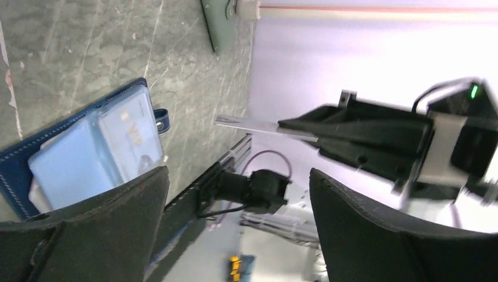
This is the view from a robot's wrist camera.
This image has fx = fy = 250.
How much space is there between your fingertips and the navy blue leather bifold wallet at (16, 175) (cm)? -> 14.8 cm
